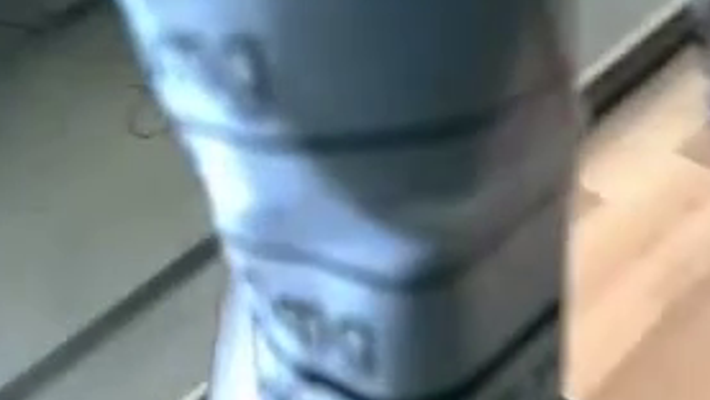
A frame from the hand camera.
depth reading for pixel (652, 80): 0.58 m.
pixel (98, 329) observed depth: 1.86 m.
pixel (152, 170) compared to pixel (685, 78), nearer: Pixel (685, 78).
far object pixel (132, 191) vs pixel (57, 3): Pixel (57, 3).
